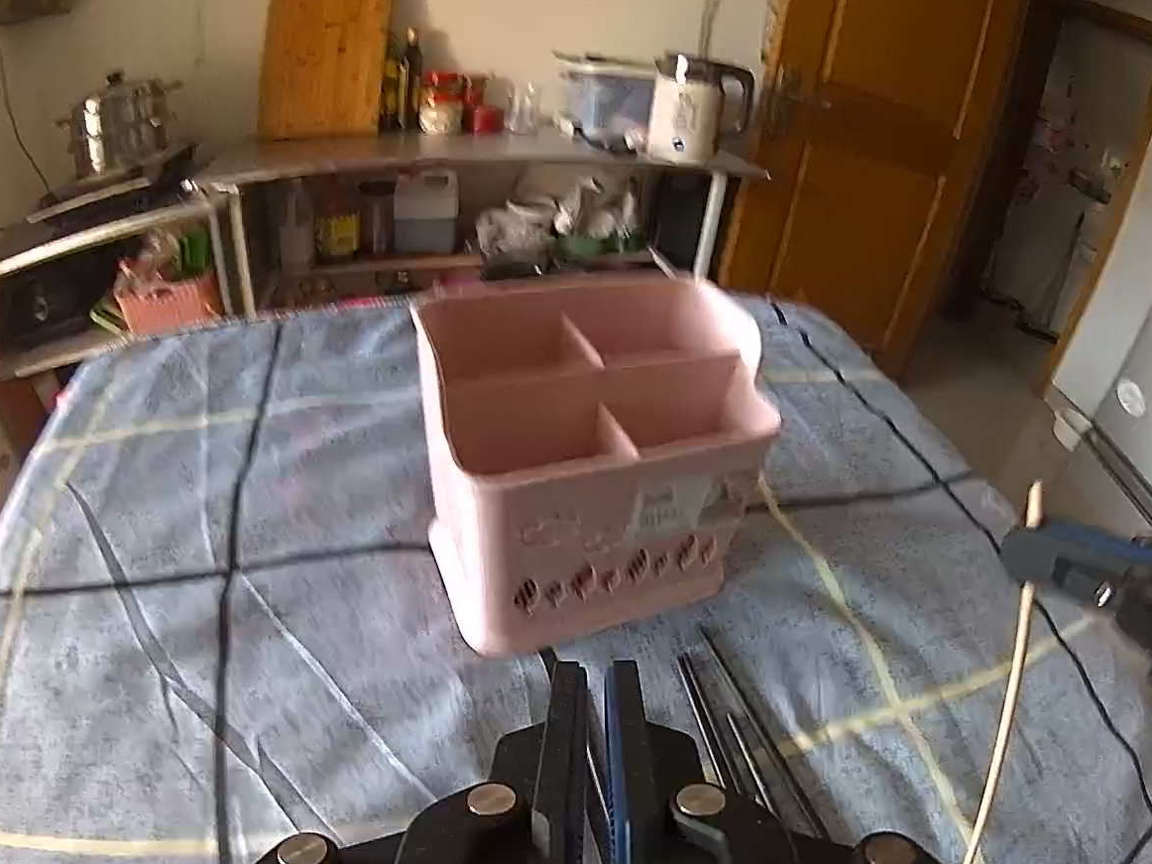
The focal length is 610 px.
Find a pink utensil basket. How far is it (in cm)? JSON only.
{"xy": [598, 420], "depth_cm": 26.7}
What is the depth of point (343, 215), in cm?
124.4
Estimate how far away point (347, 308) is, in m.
0.507
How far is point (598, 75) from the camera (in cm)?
110.5
